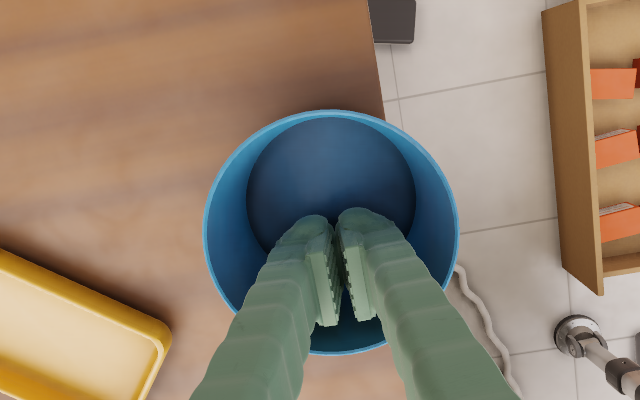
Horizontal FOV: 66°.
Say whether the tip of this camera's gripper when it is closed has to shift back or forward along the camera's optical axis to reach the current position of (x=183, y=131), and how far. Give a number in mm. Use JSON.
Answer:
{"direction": "forward", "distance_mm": 23}

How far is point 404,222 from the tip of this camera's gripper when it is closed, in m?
0.043

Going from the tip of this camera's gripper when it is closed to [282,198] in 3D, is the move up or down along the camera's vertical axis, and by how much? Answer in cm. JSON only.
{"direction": "up", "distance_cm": 2.7}

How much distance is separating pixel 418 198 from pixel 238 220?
0.089m

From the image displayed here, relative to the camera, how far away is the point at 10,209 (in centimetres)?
26.7

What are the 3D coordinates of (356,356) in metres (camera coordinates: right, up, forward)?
(0.021, -0.089, 0.282)

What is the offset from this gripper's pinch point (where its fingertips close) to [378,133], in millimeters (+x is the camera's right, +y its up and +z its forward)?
(20, 59, 12)

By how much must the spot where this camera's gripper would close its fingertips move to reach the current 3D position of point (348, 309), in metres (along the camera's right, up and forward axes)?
(0.004, -0.025, 0.002)

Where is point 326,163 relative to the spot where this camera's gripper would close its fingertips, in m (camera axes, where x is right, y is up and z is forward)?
(-0.006, 0.045, 0.016)

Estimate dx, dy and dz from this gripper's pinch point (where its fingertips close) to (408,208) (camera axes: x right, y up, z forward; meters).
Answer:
(0.036, 0.022, 0.020)

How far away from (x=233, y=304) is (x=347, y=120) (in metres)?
0.103

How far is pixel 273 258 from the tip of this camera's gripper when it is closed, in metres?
0.040

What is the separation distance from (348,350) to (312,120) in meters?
0.109

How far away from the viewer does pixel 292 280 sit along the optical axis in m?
0.179

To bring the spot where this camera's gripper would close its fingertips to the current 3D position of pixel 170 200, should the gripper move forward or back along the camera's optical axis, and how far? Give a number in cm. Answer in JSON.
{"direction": "forward", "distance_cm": 3.1}

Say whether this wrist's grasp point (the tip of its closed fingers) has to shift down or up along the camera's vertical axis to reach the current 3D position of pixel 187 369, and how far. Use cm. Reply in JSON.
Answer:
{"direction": "down", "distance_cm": 7.1}

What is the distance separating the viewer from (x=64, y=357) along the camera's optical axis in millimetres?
283

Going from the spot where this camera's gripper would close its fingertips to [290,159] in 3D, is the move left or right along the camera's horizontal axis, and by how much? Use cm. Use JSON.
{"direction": "left", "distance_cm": 2.4}

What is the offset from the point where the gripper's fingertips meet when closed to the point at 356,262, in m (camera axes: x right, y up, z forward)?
(0.005, 0.002, -0.037)

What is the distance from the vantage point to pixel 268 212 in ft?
0.834
